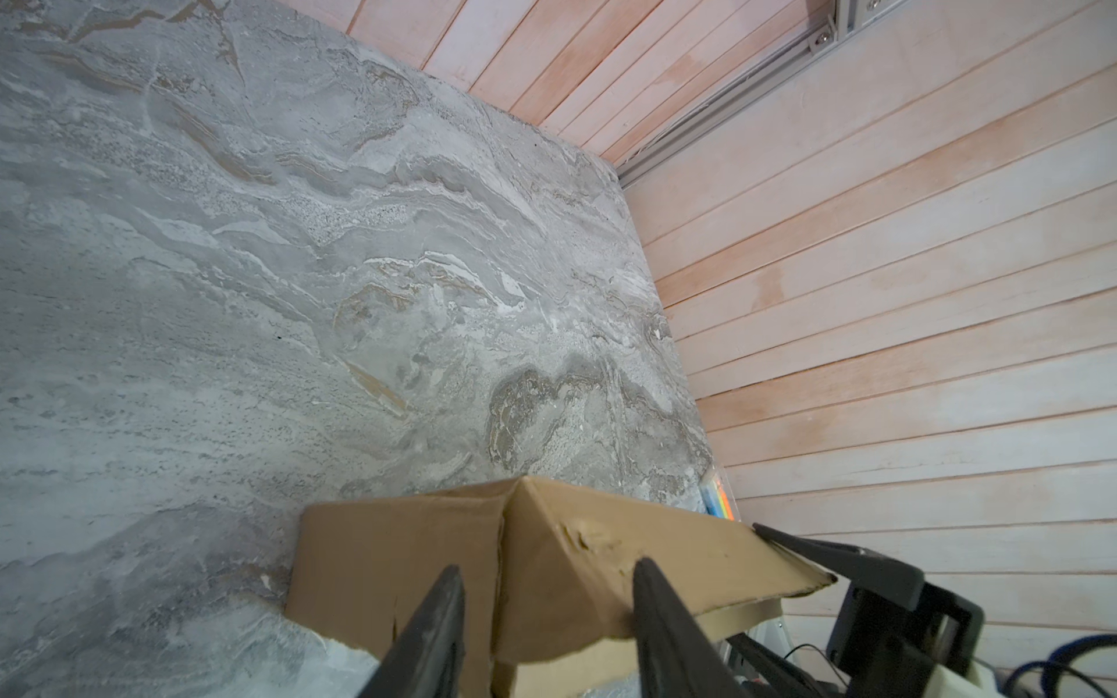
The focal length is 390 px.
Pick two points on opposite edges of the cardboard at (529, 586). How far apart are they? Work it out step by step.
Real span ≈ 31.2 cm
Edges: (288, 593), (832, 578)
Span in the image = √((832 − 288)² + (593 − 578)²) = 544 px
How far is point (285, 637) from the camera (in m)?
0.194
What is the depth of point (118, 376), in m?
0.175
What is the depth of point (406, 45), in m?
0.371
